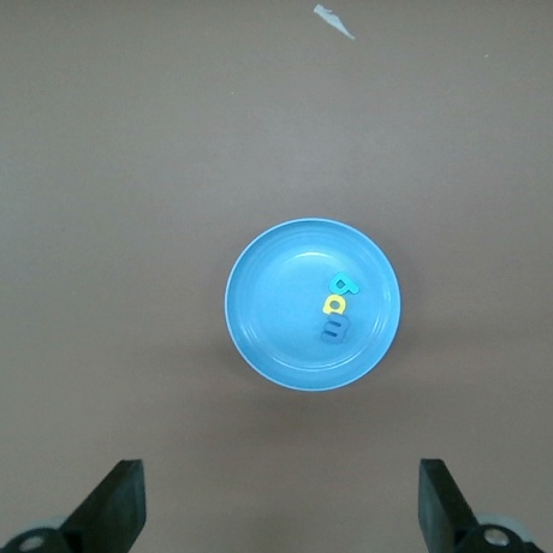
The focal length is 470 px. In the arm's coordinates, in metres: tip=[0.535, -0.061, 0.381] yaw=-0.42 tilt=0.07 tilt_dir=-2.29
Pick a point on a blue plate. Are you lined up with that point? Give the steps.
Blue plate: at (307, 348)
Going straight down, the gripper lands at: (310, 296)
Error right in the image ≈ -0.005 m
Error up in the image ≈ -0.062 m
Image right, in the arm's axes = (cos(yaw), sin(yaw)) = (cos(-0.42), sin(-0.42)) = (0.913, -0.408)
Image up, in the arm's axes = (-sin(yaw), cos(yaw)) = (0.408, 0.913)
Move = error right * image right + error up * image up = -0.005 * (0.913, -0.408) + (-0.062) * (0.408, 0.913) = (-0.030, -0.055) m
Target = tip + move = (0.535, -0.061) + (-0.030, -0.055) = (0.505, -0.116) m
Length of the move = sqrt((-0.030)^2 + (-0.055)^2) = 0.063 m
Lined up (within 0.02 m)? 0.063 >= 0.02, so no
